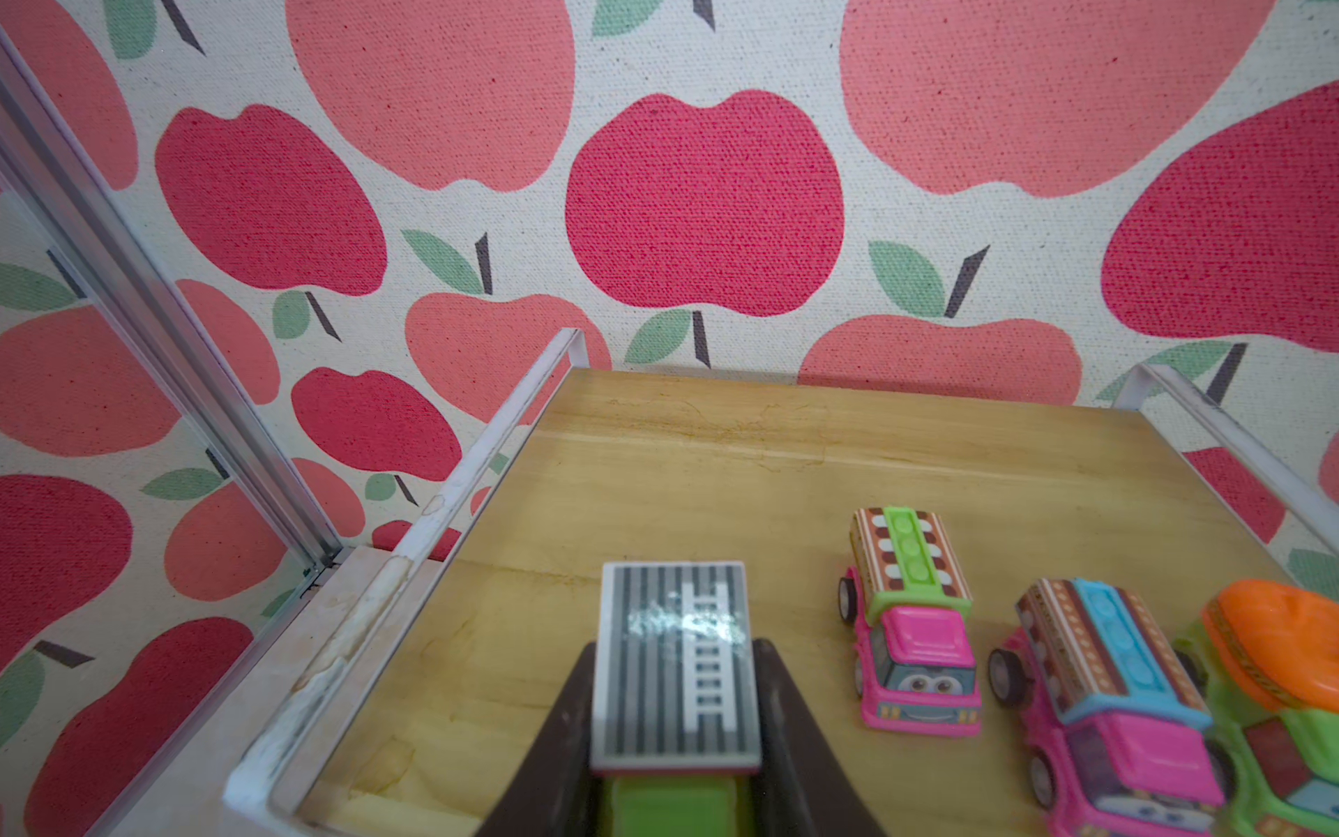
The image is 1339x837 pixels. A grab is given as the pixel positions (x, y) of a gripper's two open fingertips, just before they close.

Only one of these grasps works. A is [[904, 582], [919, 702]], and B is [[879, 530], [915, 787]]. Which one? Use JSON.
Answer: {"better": "B", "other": "too_narrow"}

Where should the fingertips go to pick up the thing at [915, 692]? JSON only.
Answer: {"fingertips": [[815, 521], [958, 824]]}

